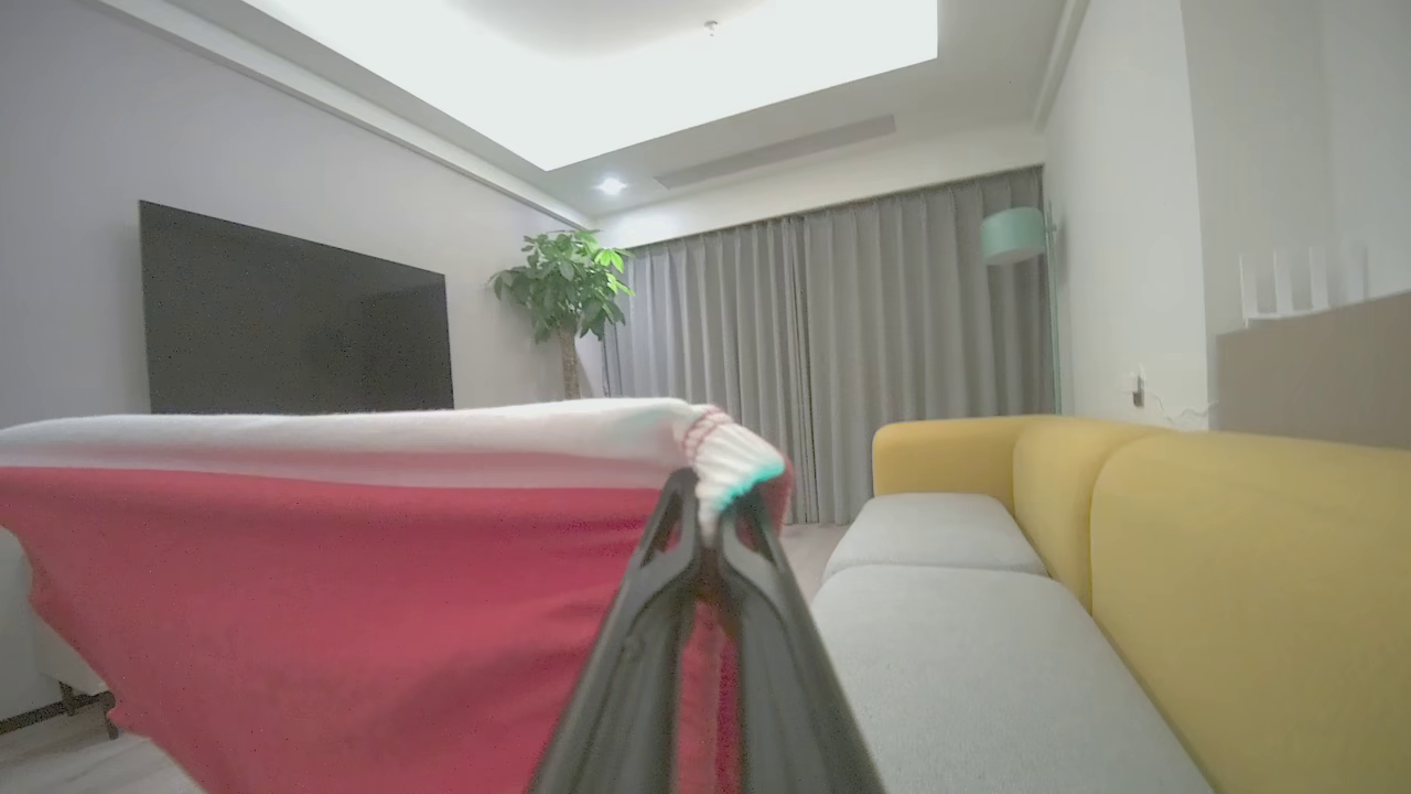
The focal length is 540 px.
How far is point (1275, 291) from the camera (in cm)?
117.1
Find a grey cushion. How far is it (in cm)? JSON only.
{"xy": [952, 530], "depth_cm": 166.2}
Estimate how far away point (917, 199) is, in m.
3.293
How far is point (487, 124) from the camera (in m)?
2.847
